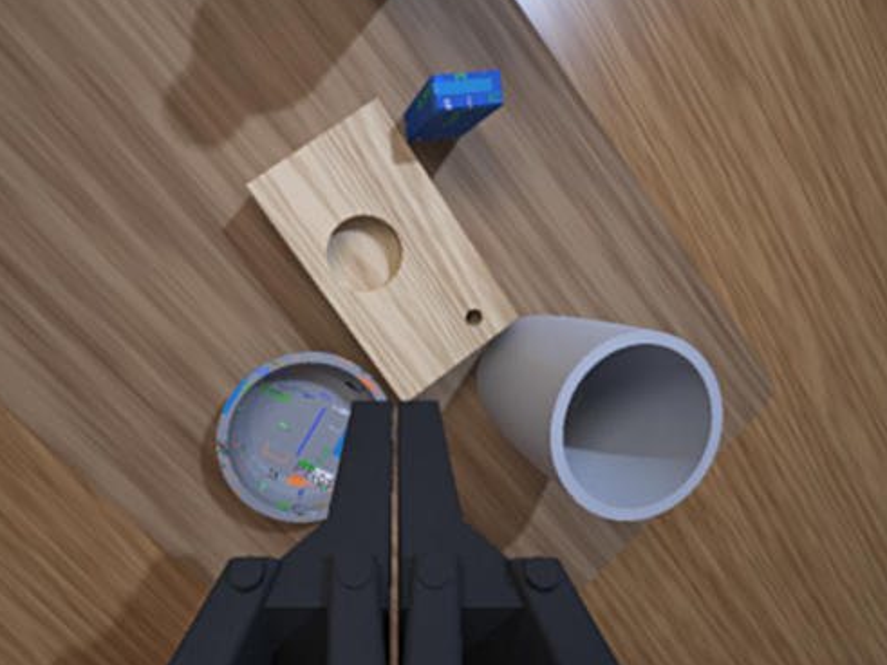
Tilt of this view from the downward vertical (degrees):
19
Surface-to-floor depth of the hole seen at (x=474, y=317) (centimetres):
1.6
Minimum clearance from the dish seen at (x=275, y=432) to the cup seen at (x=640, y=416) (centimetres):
4.9
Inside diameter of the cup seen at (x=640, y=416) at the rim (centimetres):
6.5
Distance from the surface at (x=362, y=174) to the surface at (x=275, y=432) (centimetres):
13.0
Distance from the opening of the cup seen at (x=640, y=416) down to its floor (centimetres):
8.2
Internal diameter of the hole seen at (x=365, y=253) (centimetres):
3.4
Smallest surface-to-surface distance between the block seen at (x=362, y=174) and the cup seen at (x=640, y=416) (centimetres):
0.7
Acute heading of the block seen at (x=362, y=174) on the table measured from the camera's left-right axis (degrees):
56
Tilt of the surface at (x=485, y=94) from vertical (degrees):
89
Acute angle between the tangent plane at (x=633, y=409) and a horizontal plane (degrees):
88
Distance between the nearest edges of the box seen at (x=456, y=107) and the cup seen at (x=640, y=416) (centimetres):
9.6
